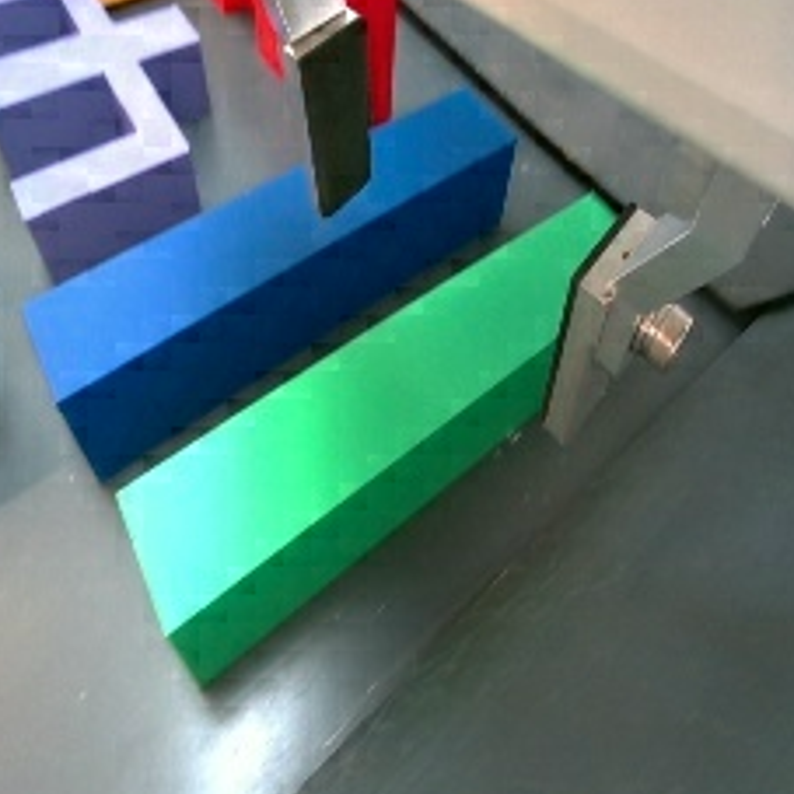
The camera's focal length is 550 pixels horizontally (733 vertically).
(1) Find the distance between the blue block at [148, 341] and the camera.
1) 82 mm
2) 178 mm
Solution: 2) 178 mm
